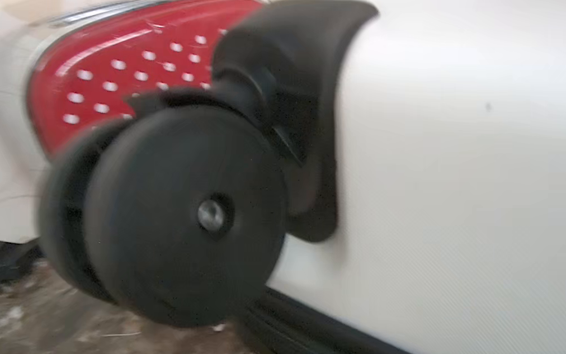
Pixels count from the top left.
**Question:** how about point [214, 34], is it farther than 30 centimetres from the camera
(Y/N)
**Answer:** Y

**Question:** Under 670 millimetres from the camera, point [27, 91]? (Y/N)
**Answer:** Y

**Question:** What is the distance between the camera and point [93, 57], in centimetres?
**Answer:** That's 32.0 centimetres.

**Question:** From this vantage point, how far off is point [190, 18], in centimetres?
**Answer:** I'd say 35.9 centimetres.

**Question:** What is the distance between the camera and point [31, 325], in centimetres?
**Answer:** Looks like 36.3 centimetres.

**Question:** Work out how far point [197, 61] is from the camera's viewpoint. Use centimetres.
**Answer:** It's roughly 36.5 centimetres from the lens.

